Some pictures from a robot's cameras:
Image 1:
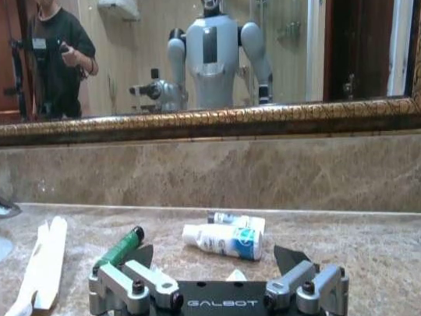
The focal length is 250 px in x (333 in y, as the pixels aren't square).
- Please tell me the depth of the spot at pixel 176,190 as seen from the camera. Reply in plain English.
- Looking through the camera, the spot at pixel 176,190 is about 61.9 centimeters away.
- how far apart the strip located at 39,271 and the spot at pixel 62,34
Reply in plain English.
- A straight line from the strip located at 39,271 to the spot at pixel 62,34 would be 164.7 centimeters long.
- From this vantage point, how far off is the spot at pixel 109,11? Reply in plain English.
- The distance between the camera and the spot at pixel 109,11 comes out to 250.4 centimeters.
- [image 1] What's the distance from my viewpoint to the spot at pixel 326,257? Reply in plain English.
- The spot at pixel 326,257 lies at roughly 41.2 centimeters from the camera.
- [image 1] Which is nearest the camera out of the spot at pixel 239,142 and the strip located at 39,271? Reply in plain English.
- Between the spot at pixel 239,142 and the strip located at 39,271, the lens is nearest to the strip located at 39,271.
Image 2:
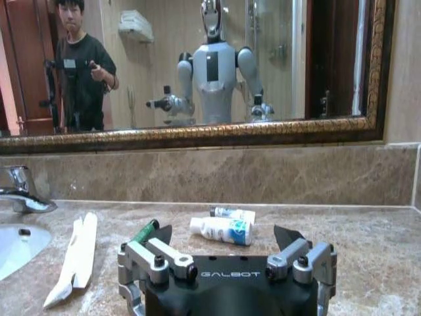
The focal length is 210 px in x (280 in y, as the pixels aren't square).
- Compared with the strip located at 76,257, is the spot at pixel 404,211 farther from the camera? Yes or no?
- yes
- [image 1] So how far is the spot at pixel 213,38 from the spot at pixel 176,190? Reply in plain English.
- The straight-line distance between the spot at pixel 213,38 and the spot at pixel 176,190 is 88.3 centimeters.
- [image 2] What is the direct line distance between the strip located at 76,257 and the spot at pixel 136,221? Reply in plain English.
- The direct distance between the strip located at 76,257 and the spot at pixel 136,221 works out to 19.1 centimeters.
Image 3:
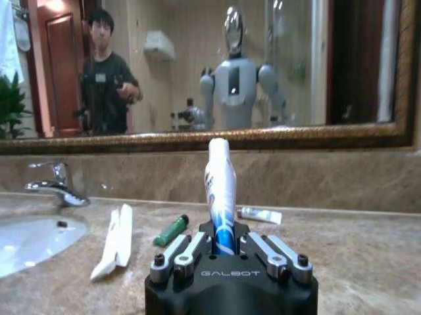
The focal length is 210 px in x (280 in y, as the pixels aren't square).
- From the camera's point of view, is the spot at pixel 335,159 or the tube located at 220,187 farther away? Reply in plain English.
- Between the tube located at 220,187 and the spot at pixel 335,159, the one lying at greater depth is the spot at pixel 335,159.
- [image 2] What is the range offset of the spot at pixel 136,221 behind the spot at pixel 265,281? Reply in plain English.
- The front-to-back separation from the spot at pixel 265,281 back to the spot at pixel 136,221 is 46.5 centimeters.
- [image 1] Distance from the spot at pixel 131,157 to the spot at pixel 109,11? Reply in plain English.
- The direct distance between the spot at pixel 109,11 and the spot at pixel 131,157 works out to 230.0 centimeters.
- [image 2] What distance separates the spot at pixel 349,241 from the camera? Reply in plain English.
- The camera is separated from the spot at pixel 349,241 by 43.1 centimeters.
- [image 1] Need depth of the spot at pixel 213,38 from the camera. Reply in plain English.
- Relative to the camera, the spot at pixel 213,38 sits at a depth of 132.7 centimeters.
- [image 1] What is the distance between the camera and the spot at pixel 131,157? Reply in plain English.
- The depth of the spot at pixel 131,157 is 63.5 centimeters.
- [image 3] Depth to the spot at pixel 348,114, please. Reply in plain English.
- The spot at pixel 348,114 lies at roughly 147.0 centimeters from the camera.
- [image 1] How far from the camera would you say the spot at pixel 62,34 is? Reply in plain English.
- Seen from the camera, the spot at pixel 62,34 lies at a depth of 164.7 centimeters.
